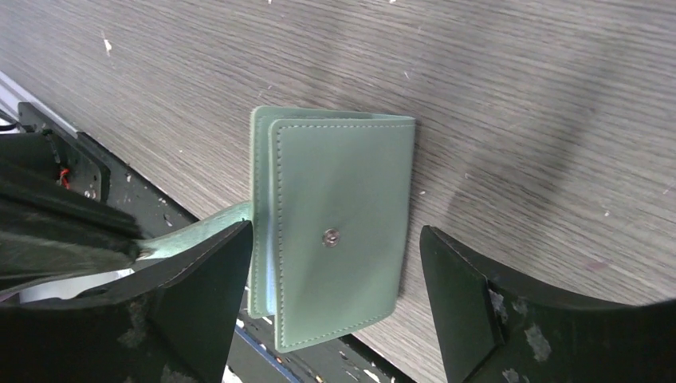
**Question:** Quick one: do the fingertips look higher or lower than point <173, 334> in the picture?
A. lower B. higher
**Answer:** B. higher

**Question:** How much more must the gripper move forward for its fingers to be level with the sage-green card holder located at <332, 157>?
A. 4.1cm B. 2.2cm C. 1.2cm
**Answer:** B. 2.2cm

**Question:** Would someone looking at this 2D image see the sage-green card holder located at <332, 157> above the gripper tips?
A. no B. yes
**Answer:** B. yes

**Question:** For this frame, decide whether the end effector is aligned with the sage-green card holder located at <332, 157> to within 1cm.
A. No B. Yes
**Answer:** A. No

